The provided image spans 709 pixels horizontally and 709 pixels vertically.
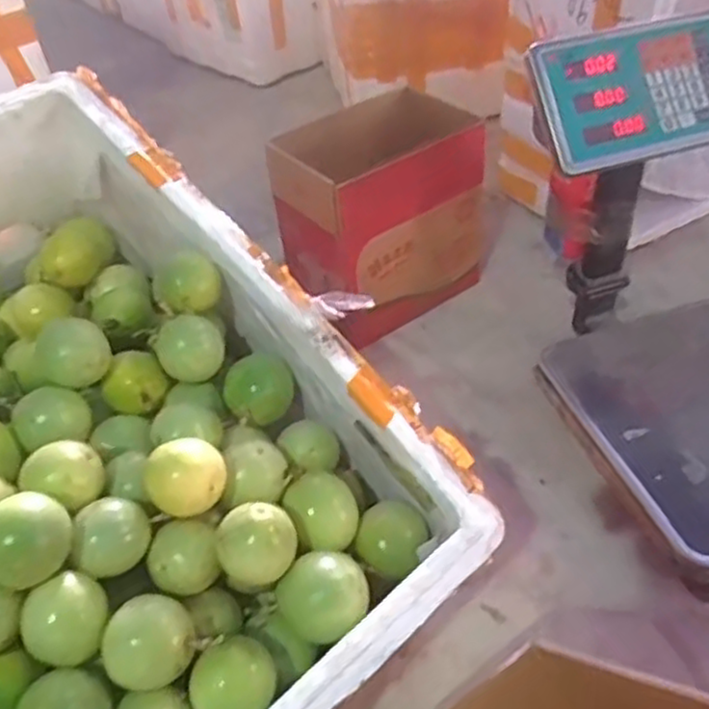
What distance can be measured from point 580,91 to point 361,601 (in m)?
0.580

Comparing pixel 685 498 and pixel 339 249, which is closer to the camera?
pixel 685 498

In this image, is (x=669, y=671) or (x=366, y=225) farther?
(x=366, y=225)

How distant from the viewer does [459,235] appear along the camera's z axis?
1.046 m

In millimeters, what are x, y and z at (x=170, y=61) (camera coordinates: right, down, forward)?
(-529, -841, 2043)

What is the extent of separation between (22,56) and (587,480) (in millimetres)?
1106

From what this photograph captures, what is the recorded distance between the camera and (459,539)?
519 mm

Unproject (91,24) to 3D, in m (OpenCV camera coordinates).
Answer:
(-0.856, -1.076, 2.323)

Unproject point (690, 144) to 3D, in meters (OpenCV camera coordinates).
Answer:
(0.379, -0.237, 0.805)

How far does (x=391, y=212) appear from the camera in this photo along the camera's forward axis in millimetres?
971

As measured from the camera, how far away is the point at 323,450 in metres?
0.588

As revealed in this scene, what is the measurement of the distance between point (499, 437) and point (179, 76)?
1.515m

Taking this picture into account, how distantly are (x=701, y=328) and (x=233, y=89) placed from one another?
138.7 cm

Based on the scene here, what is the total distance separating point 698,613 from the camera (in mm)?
754

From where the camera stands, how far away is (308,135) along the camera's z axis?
936 millimetres

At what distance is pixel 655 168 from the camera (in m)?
1.244

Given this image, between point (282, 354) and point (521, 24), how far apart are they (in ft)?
2.575

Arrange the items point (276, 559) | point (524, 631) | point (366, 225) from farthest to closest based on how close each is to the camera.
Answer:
point (366, 225) > point (524, 631) > point (276, 559)

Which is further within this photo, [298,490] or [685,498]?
[685,498]

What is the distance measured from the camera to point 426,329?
1102 millimetres

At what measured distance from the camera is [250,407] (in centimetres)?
60.9

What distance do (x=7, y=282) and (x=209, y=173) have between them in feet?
3.254

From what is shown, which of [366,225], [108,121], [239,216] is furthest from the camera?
[239,216]
